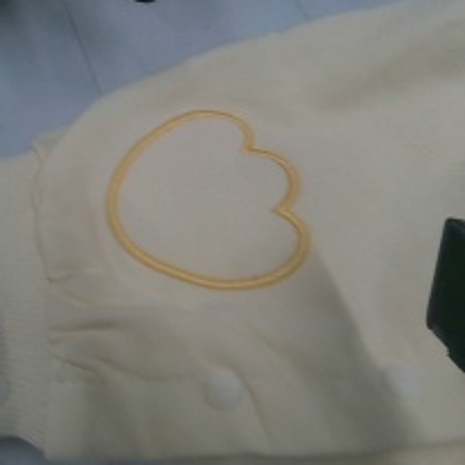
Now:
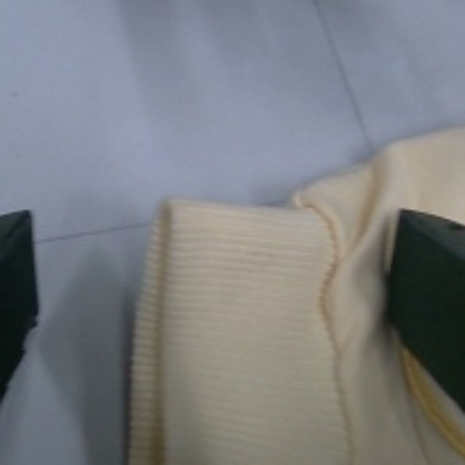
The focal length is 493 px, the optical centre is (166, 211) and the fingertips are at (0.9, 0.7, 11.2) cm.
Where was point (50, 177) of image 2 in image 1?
out of view
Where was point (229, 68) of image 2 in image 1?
[16, 85]
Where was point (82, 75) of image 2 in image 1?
out of view
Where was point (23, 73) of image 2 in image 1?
out of view
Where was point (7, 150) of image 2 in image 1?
out of view
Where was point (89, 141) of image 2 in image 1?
out of view
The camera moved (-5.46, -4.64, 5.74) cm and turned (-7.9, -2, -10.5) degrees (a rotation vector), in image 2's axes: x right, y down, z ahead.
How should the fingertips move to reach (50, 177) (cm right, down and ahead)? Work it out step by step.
Match in image 1: out of view, so can't triangulate
Estimated depth ≈ 12.0 cm
Right of the camera = (x - centre x) × depth / focal length = (50 - 166) × 12.0 / 493 = -2.8 cm
Down from the camera = (y - centre y) × depth / focal length = (177 - 211) × 12.0 / 493 = -0.8 cm
Offset = (right, down, depth) - fingertips = (-2.8, -0.8, 12.0) - (0.9, 0.7, 11.2) = (-3.7, -1.5, 0.8) cm
Between the fingers? maybe
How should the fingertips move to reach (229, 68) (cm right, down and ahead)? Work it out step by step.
Match in image 1: (16, 85)
Lens distortion: small
Corrected for the turn = (16, 85) rotated by (7.9, 2, 10.5) degrees = (60, -14)
Disparity in x = 60 - 229 = -169 px
Pixels from centre = 60 - 166 = -106 px
Depth = (focal length × move right - pixels from centre × move ahead) / disparity = (493 × (-5.46) - (-106) × 5.74) / (-169) = (-2691.78 - (-608.44)) / (-169) = -2083.34 / (-169) = 12.3 cm
Right of the camera = (x - centre x) × depth / focal length = (229 - 166) × 12.3 / 493 = 1.6 cm
Down from the camera = (y - centre y) × depth / focal length = (68 - 211) × 12.3 / 493 = -3.6 cm
Offset = (right, down, depth) - fingertips = (1.6, -3.6, 12.3) - (0.9, 0.7, 11.2) = (0.7, -4.3, 1.1) cm
Between the fingers? no
